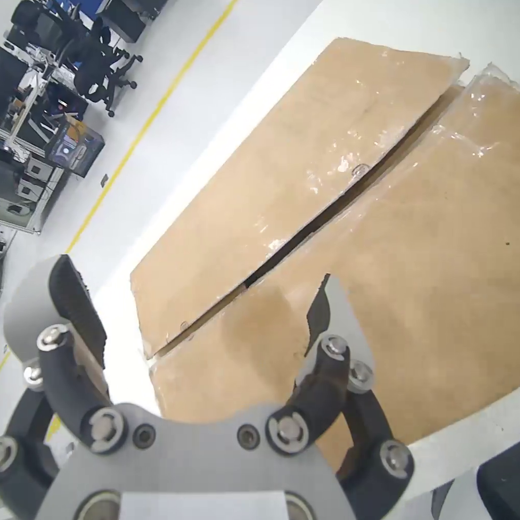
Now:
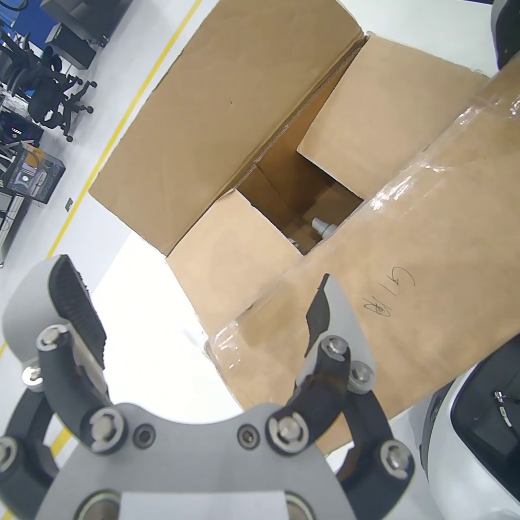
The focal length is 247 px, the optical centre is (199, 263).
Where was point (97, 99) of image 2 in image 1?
[141, 74]
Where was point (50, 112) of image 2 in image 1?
[95, 85]
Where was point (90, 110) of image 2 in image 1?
[133, 85]
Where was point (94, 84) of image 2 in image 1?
[140, 58]
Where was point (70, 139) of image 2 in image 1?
[111, 114]
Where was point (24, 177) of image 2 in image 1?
[65, 150]
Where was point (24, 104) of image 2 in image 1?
[72, 76]
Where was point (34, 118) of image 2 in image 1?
[79, 91]
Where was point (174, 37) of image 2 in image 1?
[226, 11]
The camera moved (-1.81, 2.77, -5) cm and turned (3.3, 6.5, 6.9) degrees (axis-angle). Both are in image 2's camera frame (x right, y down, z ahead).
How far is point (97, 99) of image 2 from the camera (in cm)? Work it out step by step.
Match in image 1: (141, 74)
Lens distortion: too large to triangulate
Estimated depth ≈ 248.3 cm
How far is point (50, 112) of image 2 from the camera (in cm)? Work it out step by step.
Match in image 1: (95, 85)
Lens distortion: too large to triangulate
Estimated depth ≈ 261.9 cm
